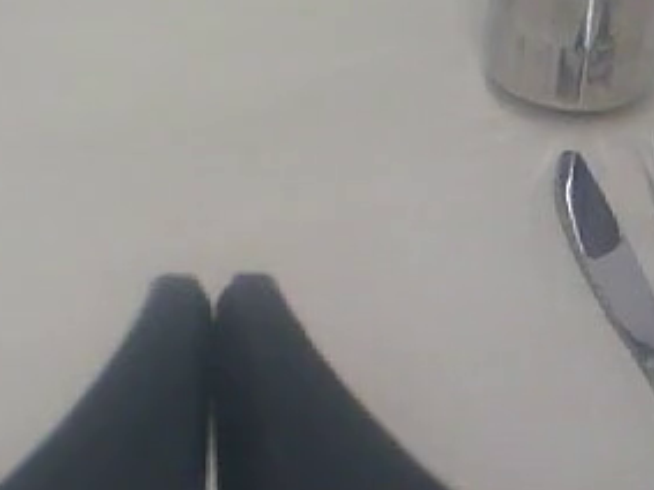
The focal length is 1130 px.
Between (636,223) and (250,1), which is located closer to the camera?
(636,223)

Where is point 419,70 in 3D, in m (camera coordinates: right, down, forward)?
(0.039, -0.073, 0.479)

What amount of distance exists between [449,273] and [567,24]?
0.350 ft

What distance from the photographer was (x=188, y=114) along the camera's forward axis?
1.515ft

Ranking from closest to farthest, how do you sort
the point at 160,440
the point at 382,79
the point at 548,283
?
the point at 160,440 < the point at 548,283 < the point at 382,79

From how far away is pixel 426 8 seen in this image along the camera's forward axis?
0.518 metres

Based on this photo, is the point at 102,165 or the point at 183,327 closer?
the point at 183,327

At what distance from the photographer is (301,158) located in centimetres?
43.7

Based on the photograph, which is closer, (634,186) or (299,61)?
(634,186)

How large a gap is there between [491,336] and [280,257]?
2.97 inches

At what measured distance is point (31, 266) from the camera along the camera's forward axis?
1.304 ft

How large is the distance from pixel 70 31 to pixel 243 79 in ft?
0.319

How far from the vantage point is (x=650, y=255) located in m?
0.389

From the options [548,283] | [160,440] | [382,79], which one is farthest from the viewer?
[382,79]

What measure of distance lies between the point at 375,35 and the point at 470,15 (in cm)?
4.6

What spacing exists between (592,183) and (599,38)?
2.16 inches

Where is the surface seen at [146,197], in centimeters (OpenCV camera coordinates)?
(-6.7, -1.7, 42.3)

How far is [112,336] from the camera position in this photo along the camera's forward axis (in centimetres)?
36.9

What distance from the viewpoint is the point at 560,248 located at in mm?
394

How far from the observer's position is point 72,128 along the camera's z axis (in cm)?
45.6

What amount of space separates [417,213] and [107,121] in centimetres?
13.7

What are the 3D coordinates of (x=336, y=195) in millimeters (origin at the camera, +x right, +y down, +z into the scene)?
(3, -18, 420)

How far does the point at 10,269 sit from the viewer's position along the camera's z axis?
39.7cm
